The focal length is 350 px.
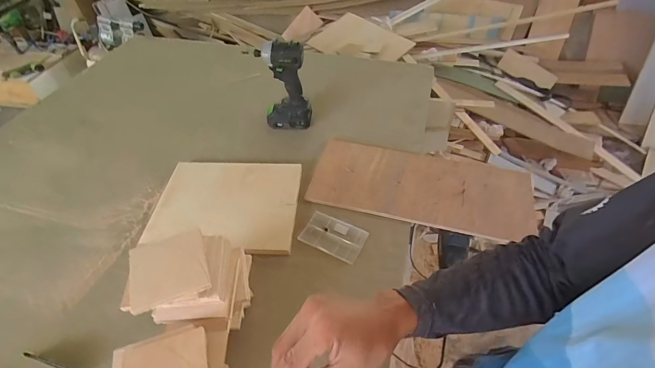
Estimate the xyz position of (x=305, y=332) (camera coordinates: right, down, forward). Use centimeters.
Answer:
(-2.0, 13.1, 30.4)

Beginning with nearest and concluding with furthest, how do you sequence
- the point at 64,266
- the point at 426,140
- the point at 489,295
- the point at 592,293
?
1. the point at 592,293
2. the point at 489,295
3. the point at 64,266
4. the point at 426,140

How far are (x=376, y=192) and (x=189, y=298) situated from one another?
47.3 centimetres

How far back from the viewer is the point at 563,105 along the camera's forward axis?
1756 millimetres

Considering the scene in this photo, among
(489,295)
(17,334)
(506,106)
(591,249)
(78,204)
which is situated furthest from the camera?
(506,106)

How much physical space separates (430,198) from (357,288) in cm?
27.3

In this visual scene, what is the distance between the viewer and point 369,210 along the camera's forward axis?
2.514 ft

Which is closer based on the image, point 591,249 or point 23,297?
point 591,249

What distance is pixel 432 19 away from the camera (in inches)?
75.73

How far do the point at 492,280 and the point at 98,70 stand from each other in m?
1.42

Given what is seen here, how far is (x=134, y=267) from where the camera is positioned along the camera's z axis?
0.49m

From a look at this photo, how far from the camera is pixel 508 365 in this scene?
34.0 cm

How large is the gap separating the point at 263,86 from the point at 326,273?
2.189 feet

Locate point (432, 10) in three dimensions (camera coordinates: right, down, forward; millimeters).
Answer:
(581, -958, 1910)

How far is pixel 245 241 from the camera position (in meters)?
0.71

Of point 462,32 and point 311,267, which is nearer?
point 311,267

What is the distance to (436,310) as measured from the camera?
1.142 feet

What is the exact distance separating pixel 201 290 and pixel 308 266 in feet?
0.82

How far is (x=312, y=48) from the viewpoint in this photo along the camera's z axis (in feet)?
6.28

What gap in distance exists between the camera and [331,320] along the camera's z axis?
298 mm

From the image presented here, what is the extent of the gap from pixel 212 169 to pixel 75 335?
412mm

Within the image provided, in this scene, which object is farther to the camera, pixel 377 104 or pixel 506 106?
pixel 506 106

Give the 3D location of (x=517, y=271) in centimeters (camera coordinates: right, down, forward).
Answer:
(20.6, 9.5, 37.6)
